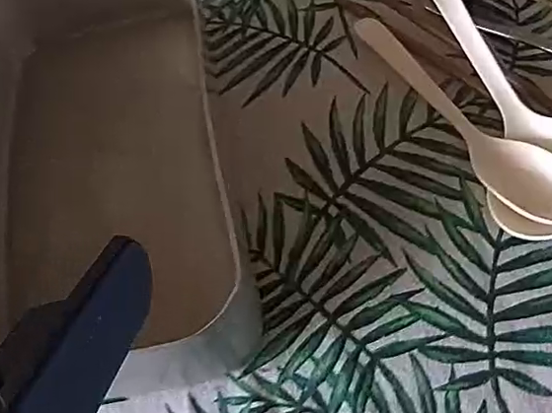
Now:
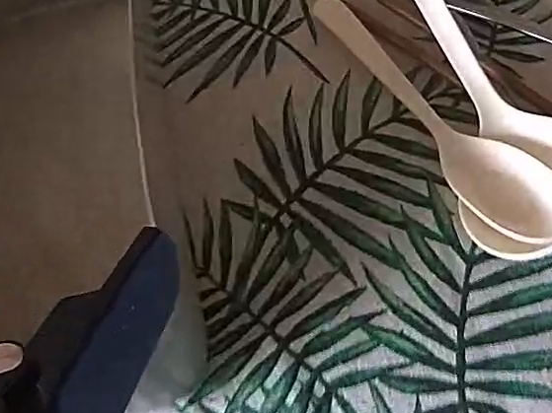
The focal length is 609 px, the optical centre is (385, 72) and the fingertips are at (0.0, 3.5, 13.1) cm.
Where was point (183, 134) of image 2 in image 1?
[239, 137]
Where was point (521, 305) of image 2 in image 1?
[544, 284]
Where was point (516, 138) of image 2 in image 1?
[539, 139]
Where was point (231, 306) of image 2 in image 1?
[284, 285]
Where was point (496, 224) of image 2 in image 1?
[520, 209]
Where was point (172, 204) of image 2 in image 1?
[231, 198]
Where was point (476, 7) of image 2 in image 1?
[500, 27]
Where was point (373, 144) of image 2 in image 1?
[410, 146]
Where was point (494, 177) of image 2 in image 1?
[519, 173]
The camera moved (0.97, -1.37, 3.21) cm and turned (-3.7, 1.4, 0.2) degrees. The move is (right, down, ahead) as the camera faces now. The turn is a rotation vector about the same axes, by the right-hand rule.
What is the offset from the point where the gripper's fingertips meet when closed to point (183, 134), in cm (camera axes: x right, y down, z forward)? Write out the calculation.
In image 1: (239, 137)
Lens distortion: too large to triangulate
Estimated depth ≈ 24.7 cm
Right of the camera ≈ -8.6 cm
Down from the camera ≈ 2.7 cm
Offset = (right, down, depth) - fingertips = (-8.6, 2.7, 24.7) - (0.0, 3.5, 13.1) = (-8.6, -0.8, 11.6) cm
Between the fingers? no
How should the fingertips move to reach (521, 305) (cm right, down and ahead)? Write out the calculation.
In image 1: (544, 284)
Lens distortion: noticeable, but triangulation still works here
With the camera's turn undone = (544, 284) rotated by (3.7, -1.4, -0.2) degrees = (526, 239)
Disparity in y = 239 - 305 = -66 px
Pixels from centre = 239 - 72 = 167 px
Depth = (focal length × move down - pixels from centre × move ahead) / disparity = (609 × (-1.37) - 167 × 3.21) / (-66) = (-834.33 - 536.07) / (-66) = -1370.4 / (-66) = 20.8 cm
Right of the camera ≈ 5.0 cm
Down from the camera ≈ 8.6 cm
Offset = (right, down, depth) - fingertips = (5.0, 8.6, 20.8) - (0.0, 3.5, 13.1) = (5.0, 5.1, 7.7) cm
Between the fingers? no
